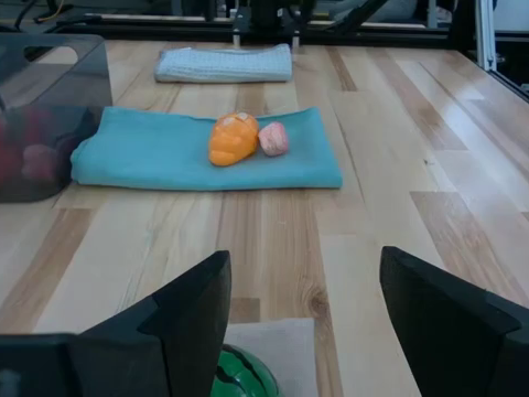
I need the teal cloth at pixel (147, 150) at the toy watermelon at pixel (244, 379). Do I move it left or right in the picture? right
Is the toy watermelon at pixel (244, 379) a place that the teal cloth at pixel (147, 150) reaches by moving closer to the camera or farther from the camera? closer
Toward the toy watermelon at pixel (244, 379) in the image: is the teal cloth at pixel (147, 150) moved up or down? down
